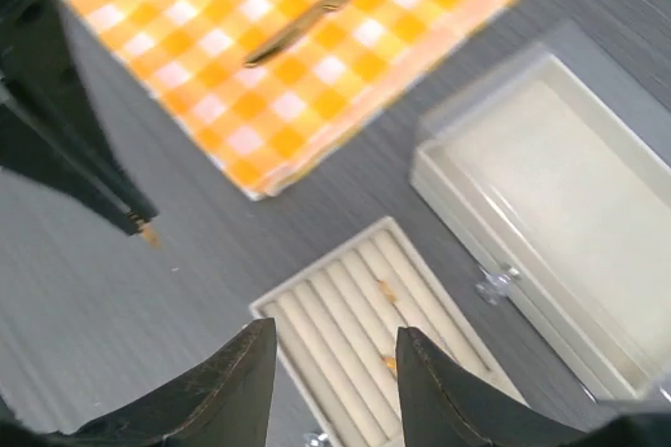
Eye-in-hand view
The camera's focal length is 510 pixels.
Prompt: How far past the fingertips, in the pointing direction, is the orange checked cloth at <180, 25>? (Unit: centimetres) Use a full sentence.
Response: Along where the gripper points, the separation between its tips and the orange checked cloth at <180, 25> is 40.9 cm.

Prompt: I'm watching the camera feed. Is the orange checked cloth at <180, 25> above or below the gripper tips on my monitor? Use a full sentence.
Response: The orange checked cloth at <180, 25> appears above the gripper tips in the picture.

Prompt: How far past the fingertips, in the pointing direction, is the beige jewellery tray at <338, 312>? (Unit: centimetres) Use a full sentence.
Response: Along where the gripper points, the separation between its tips and the beige jewellery tray at <338, 312> is 15.1 cm.

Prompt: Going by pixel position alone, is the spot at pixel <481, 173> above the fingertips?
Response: Yes.

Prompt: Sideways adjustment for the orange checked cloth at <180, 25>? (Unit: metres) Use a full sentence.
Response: The left-right offset of the orange checked cloth at <180, 25> with respect to the end effector is 0.154 m to the left.

